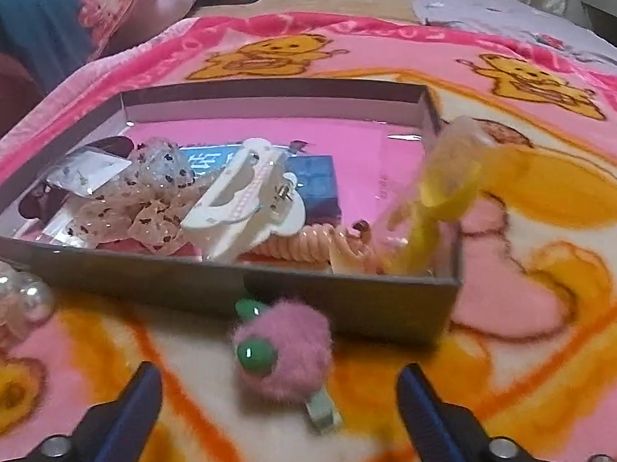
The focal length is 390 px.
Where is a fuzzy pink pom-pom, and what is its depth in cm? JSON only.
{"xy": [299, 333], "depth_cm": 13.6}
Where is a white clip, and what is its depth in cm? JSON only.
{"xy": [253, 202], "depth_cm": 16.4}
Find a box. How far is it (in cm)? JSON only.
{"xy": [389, 118], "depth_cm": 29.9}
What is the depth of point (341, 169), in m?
0.25
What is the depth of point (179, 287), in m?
0.16
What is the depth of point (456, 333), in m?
0.16
